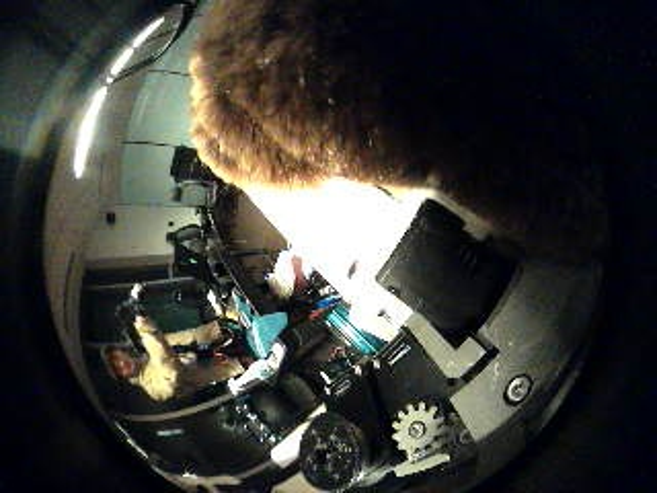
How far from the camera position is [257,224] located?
239.0 centimetres

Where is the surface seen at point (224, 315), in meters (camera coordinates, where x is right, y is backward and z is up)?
(-0.626, -0.802, -0.457)

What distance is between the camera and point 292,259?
1.197 metres

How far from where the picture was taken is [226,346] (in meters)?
0.667

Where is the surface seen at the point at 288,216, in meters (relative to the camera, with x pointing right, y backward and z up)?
(-0.152, -0.631, 0.107)

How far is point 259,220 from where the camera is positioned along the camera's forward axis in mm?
2356

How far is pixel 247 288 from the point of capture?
735 millimetres

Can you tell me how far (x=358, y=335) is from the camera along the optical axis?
0.489m

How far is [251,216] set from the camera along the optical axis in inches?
99.29

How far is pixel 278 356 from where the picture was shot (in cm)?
55.2

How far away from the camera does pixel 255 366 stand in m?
0.577

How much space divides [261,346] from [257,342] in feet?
0.120

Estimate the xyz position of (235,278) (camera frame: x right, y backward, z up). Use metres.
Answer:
(-0.485, -0.751, -0.195)
